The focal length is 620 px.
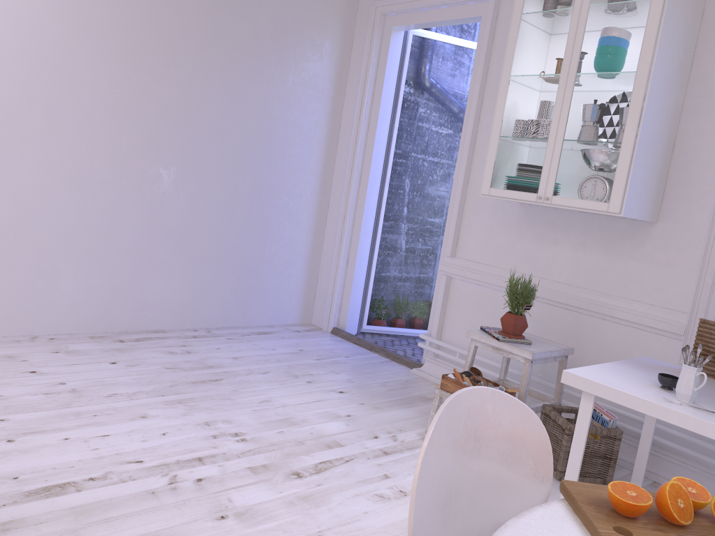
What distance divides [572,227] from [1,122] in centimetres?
321

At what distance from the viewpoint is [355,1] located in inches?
189

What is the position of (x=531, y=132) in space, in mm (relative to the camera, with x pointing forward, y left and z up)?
(3200, -900, 702)

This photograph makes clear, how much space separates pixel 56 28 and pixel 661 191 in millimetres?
3378

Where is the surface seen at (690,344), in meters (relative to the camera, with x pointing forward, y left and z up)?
(2.97, -1.60, -0.37)

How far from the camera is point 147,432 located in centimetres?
269

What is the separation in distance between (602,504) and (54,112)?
3.52 metres

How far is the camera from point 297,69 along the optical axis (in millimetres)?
4586

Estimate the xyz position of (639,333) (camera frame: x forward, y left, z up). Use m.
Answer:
(3.16, -1.44, -0.33)

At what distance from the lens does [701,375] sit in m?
2.64

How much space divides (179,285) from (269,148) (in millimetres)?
1195

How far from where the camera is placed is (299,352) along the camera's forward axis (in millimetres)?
4262

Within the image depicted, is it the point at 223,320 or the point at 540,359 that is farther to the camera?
the point at 223,320

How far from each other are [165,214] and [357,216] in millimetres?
1464

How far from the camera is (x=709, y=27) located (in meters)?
2.95

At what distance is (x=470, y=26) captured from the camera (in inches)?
213

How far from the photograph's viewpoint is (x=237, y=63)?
14.0ft

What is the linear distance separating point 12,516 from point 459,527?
1514mm

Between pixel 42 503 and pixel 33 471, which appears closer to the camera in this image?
pixel 42 503

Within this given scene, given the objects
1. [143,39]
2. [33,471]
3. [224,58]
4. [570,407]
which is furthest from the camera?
[224,58]

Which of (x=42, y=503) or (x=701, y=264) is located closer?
(x=42, y=503)

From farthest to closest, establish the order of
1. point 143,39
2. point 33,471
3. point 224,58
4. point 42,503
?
point 224,58 → point 143,39 → point 33,471 → point 42,503

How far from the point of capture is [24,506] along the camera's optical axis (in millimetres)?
2017
